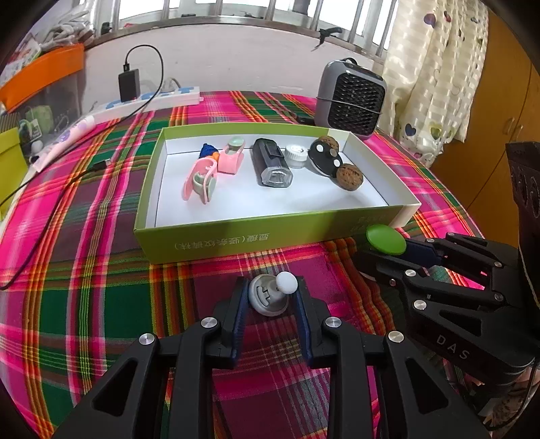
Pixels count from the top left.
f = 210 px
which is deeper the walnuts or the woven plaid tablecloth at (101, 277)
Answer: The walnuts
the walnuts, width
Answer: Around 2.9cm
